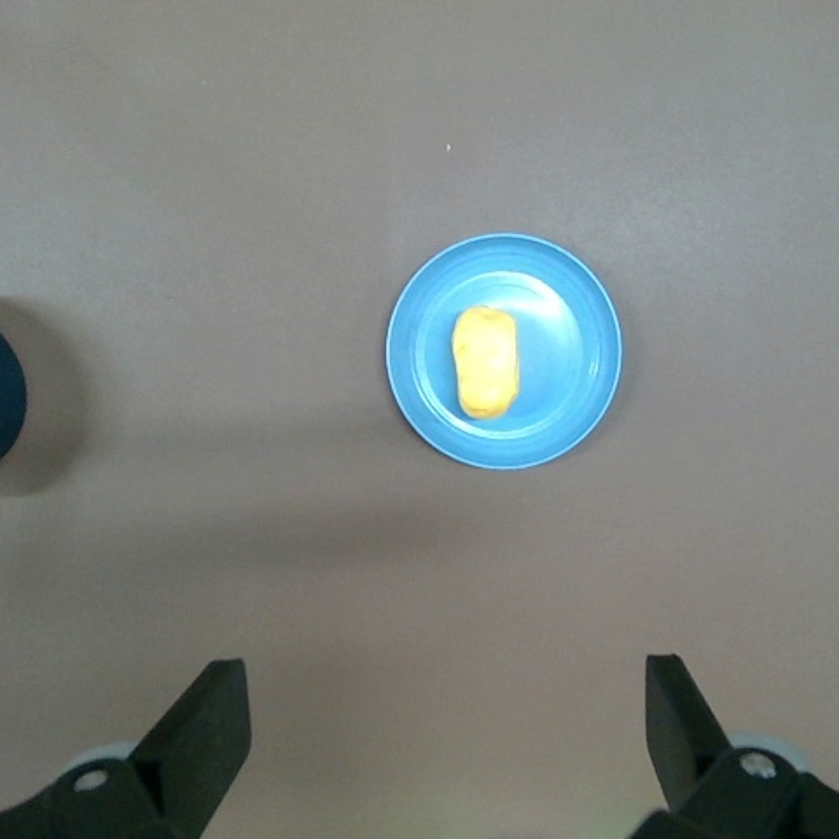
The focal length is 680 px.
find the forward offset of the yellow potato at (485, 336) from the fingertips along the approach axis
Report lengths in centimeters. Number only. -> 38.8
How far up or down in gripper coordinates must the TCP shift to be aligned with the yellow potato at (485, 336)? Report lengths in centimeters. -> 8.4 up
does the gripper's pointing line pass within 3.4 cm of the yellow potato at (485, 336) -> No
